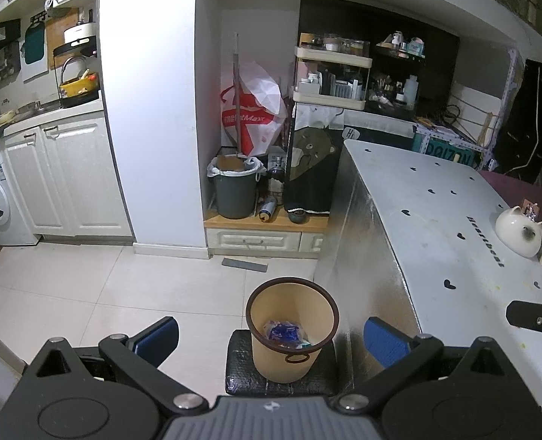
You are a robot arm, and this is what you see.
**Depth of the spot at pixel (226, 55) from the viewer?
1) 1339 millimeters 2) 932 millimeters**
1) 1339 millimeters

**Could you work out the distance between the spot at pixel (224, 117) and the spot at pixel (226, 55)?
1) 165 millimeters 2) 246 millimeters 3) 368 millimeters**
3) 368 millimeters

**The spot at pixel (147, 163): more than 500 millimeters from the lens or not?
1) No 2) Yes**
2) Yes

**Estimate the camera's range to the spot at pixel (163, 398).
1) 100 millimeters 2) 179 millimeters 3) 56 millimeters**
3) 56 millimeters

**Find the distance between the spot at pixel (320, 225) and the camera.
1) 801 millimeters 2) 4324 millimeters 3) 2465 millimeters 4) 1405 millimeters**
4) 1405 millimeters

